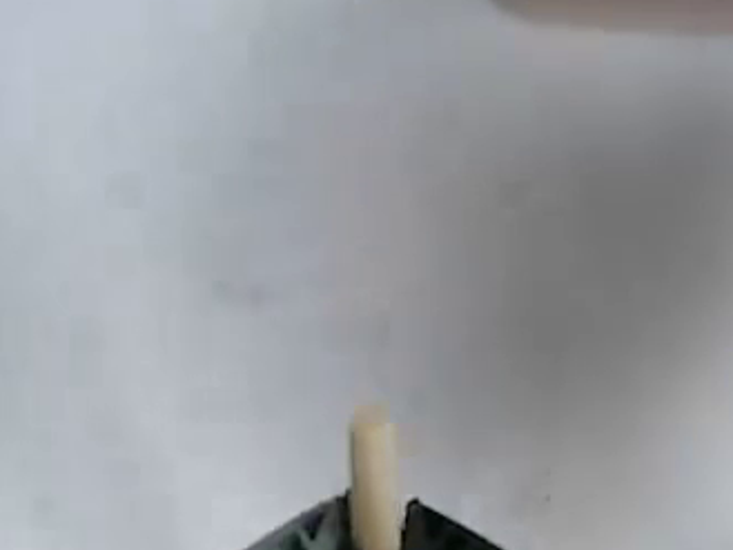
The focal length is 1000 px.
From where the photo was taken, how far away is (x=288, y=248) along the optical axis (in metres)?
0.265

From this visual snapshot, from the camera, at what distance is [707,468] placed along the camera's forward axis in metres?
0.256

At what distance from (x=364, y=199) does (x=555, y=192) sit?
0.163ft

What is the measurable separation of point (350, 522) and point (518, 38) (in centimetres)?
16.6

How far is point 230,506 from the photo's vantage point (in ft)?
0.875

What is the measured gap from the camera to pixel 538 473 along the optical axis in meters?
0.260

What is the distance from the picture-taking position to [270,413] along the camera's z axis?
0.872ft

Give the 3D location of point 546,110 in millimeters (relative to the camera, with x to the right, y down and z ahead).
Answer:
(46, -42, 259)

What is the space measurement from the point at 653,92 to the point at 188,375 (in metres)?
0.141

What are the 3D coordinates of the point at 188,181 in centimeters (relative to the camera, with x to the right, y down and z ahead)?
(-4.6, -2.4, 26.7)

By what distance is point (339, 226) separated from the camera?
264 mm

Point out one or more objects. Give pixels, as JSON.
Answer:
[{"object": "wooden chopstick", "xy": [375, 486]}]

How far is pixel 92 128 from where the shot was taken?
269mm

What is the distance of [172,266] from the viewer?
268mm

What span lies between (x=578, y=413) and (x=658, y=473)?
26 mm
